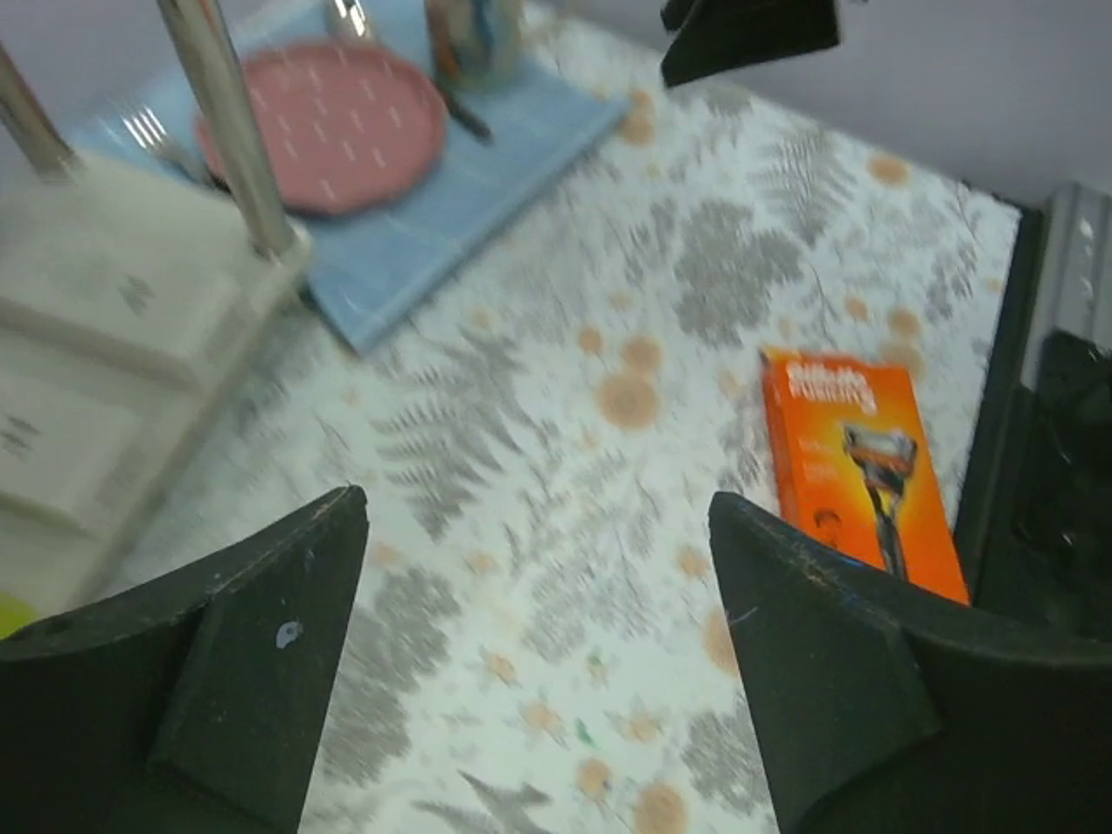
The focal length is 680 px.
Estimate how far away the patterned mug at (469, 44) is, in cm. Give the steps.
Physical span ~ 7.5 cm
Endpoints: (431, 44), (520, 44)
Span in the image = 520 - 431 = 89 px
Distance = focal length * physical span / span in the image = 680 * 7.5 / 89 = 57.3 cm
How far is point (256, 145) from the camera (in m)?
0.360
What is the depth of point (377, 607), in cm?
39.5
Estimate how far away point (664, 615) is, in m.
0.410
